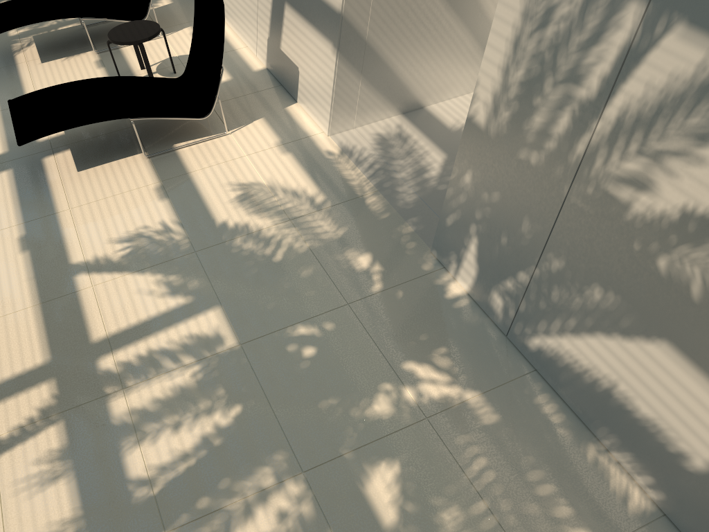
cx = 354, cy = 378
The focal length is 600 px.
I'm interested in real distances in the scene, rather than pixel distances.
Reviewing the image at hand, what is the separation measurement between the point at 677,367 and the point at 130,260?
394cm

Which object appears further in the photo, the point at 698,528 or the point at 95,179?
the point at 95,179

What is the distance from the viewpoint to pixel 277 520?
3324 millimetres

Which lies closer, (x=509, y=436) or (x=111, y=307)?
(x=509, y=436)

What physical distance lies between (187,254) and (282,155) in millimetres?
1519

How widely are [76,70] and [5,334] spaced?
4.31m

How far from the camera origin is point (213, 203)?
17.2 ft

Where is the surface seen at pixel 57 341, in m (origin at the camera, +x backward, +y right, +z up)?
(-4.29, -2.11, 0.26)

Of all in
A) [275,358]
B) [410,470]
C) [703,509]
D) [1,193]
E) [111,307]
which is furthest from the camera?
[1,193]

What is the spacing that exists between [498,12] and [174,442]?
3.16m

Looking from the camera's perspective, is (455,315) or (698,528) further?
(455,315)

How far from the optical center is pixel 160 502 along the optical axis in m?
3.44

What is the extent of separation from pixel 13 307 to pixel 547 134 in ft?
12.8

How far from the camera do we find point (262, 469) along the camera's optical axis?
353 centimetres

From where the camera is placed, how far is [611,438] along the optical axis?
3424mm

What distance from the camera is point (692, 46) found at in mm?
2532

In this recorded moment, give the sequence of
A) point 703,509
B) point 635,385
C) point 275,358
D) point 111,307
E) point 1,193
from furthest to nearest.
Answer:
1. point 1,193
2. point 111,307
3. point 275,358
4. point 635,385
5. point 703,509

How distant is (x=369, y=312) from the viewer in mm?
4285

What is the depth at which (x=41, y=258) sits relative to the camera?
16.1 feet

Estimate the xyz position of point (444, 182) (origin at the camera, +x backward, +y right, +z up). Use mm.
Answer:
(-5225, 776, 1694)

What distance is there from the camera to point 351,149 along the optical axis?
5637mm

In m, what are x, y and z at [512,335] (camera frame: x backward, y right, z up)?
(-4.00, 1.04, 0.28)

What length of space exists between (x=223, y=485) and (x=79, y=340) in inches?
66.7
